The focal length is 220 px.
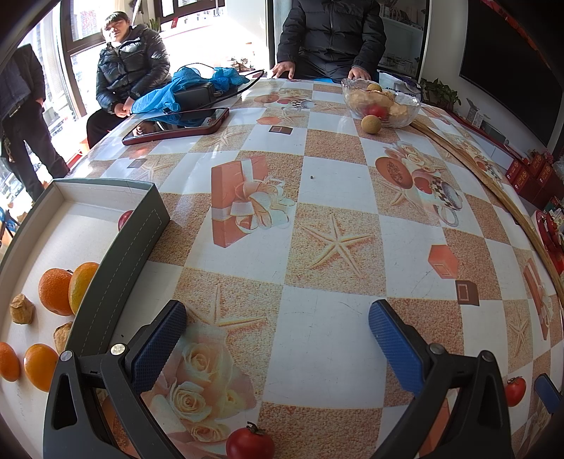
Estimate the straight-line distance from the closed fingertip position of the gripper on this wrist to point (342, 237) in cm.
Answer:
5.8

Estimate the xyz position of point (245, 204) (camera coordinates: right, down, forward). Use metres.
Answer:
(-0.023, -0.027, 0.157)

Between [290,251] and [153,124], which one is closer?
[290,251]

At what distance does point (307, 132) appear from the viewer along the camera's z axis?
0.226 meters

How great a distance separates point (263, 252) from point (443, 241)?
143mm

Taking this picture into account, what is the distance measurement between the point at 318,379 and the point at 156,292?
0.106 metres

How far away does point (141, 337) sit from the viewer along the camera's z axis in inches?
2.72

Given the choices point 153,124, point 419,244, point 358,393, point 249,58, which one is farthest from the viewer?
point 249,58

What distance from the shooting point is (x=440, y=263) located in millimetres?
126

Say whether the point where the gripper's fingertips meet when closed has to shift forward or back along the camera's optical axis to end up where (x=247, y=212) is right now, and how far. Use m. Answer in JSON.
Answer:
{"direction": "forward", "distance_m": 0.022}

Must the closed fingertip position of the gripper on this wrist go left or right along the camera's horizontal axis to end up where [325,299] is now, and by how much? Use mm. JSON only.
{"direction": "right", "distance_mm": 27}

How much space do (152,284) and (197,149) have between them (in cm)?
15.7

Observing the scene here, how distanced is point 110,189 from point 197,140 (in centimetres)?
12.2

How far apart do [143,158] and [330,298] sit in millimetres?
251

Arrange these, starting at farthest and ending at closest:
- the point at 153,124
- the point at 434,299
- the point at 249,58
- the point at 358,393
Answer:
1. the point at 249,58
2. the point at 153,124
3. the point at 434,299
4. the point at 358,393

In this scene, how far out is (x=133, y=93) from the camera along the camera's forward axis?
77.5cm

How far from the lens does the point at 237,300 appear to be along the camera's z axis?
0.115 metres

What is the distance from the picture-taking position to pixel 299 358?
9.7 centimetres

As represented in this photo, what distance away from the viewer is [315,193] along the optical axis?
6.47 inches

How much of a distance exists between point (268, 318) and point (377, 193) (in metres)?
0.132

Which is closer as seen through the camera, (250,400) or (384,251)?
(250,400)

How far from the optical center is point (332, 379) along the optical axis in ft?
0.294

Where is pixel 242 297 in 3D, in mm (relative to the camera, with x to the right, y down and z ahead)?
(-19, 31, 117)

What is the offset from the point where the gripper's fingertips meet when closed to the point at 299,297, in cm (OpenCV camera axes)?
(1.3, -0.4, -1.4)

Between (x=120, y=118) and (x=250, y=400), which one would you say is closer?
(x=250, y=400)

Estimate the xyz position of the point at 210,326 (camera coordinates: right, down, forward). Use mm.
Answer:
(-36, 46, 106)

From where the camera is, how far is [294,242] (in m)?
0.138
